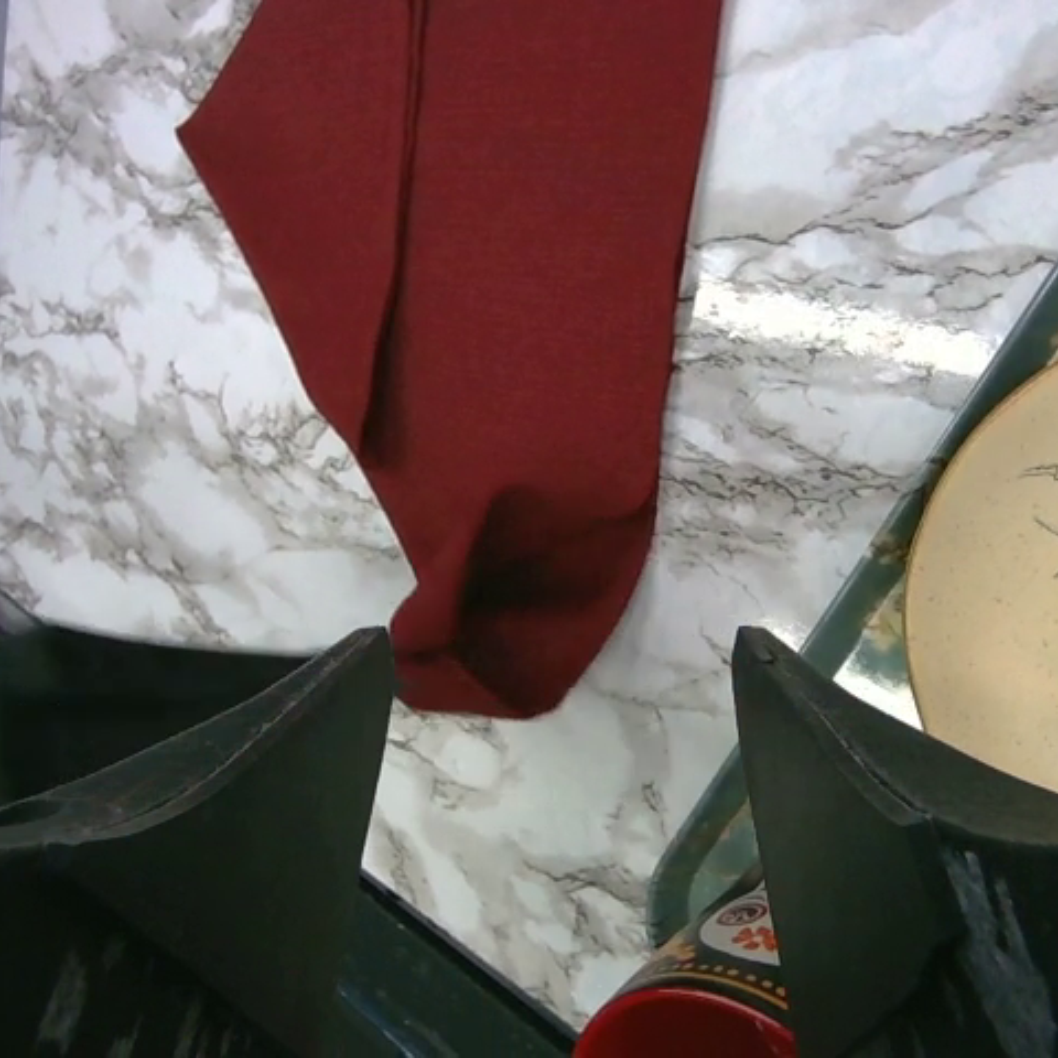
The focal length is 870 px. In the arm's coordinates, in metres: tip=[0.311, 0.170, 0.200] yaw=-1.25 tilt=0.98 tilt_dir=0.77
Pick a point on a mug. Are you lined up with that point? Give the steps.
Mug: at (708, 992)
Going straight down, the gripper lands at: (852, 579)
Error right in the picture ≈ -0.008 m
Error up in the picture ≈ -0.097 m
Picture right, in the arm's axes = (cos(yaw), sin(yaw)) = (cos(-1.25), sin(-1.25)) = (0.315, -0.949)
Picture up, in the arm's axes = (-sin(yaw), cos(yaw)) = (0.949, 0.315)
Move = error right · picture right + error up · picture up = -0.008 · (0.315, -0.949) + (-0.097) · (0.949, 0.315) = (-0.095, -0.023) m
New position = tip + move = (0.311, 0.170) + (-0.095, -0.023) = (0.216, 0.147) m
Length of the move = √((-0.095)² + (-0.023)²) = 0.098 m
Lined up (within 0.02 m)? 0.098 ≥ 0.02, so no
